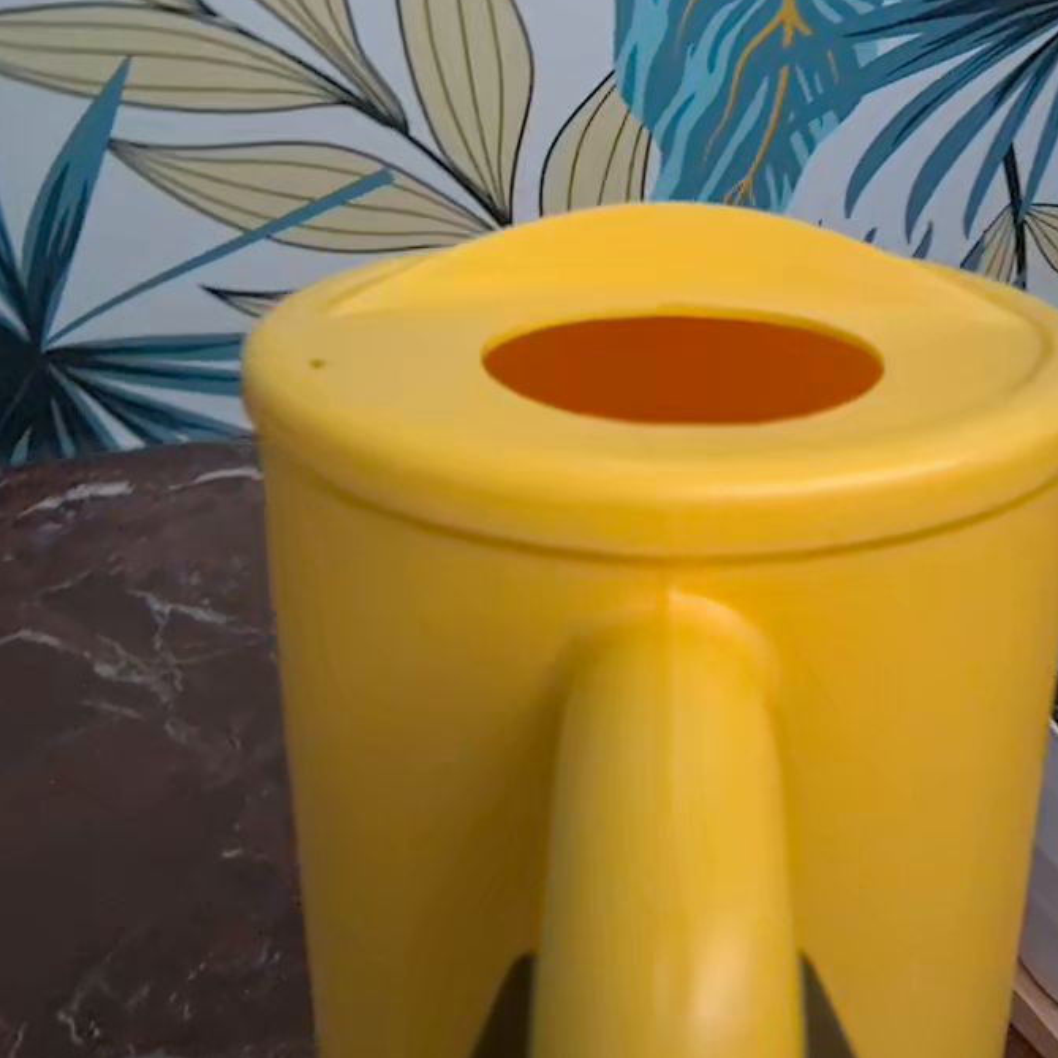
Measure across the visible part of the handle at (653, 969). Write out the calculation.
Physical size ≈ 1.5 cm
Edge pixels: (538, 969), (799, 969)
Size in pixels = 799 - 538 = 261 px
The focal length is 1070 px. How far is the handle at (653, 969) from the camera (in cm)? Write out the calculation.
Distance = focal length · physical size / size in pixels = 1070 · 1.5 / 261 = 6.1 cm
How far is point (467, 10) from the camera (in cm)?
64.2
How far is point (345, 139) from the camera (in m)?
0.64
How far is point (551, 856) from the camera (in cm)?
6.9
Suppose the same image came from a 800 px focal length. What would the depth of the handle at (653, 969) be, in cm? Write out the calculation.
Distance = focal length · physical size / size in pixels = 800 · 1.5 / 261 = 4.6 cm
